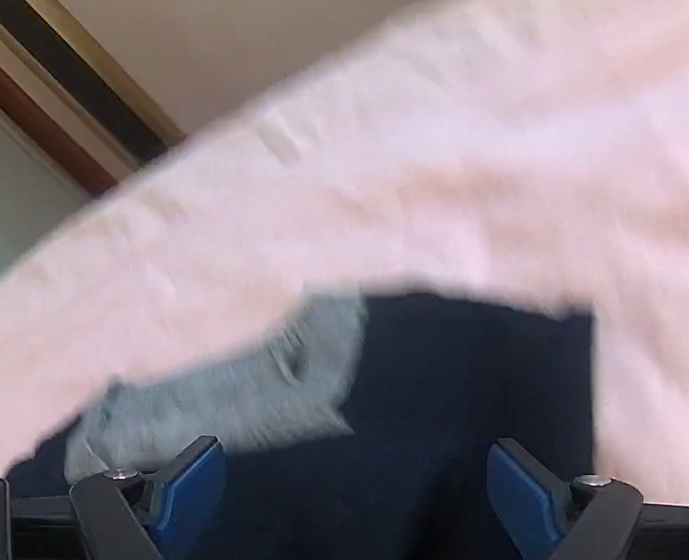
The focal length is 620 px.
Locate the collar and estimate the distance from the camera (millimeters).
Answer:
(238, 393), 280 millimeters

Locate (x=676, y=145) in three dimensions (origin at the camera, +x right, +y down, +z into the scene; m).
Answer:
(0.129, -0.054, 0.212)

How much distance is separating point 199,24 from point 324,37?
0.265m

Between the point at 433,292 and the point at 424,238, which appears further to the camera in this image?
the point at 424,238

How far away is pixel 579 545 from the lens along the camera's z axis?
7.2cm

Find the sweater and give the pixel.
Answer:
(471, 405)

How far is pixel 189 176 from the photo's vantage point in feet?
1.643

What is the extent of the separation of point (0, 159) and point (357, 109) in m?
1.190

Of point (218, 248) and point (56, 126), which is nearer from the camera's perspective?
point (218, 248)

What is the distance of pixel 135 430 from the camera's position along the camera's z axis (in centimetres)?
30.5

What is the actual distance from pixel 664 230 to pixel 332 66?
341mm

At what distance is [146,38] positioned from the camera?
3.988ft

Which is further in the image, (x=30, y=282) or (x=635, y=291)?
(x=30, y=282)

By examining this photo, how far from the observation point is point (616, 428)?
0.539 feet

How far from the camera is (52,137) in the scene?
1362mm

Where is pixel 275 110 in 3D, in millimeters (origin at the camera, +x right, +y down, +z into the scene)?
(-56, -137, 486)

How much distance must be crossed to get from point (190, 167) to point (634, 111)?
375 mm

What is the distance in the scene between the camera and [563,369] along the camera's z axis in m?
0.174

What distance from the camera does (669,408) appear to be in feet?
0.513
